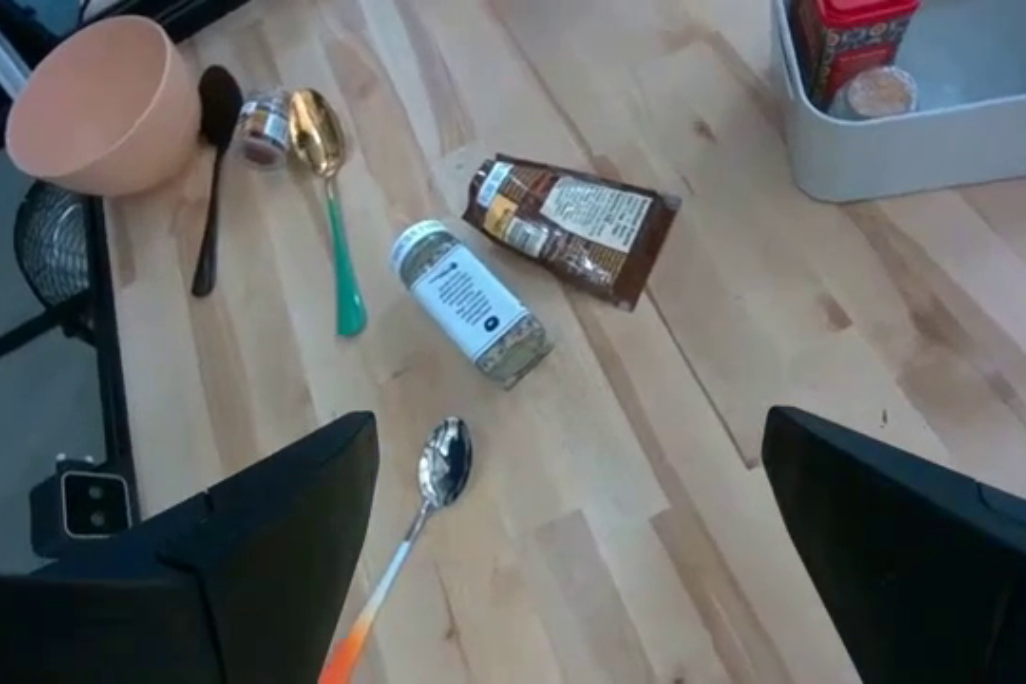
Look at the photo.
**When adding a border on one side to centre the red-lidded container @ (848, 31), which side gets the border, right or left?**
Right.

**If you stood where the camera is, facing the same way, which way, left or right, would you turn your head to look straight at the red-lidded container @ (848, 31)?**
Right.

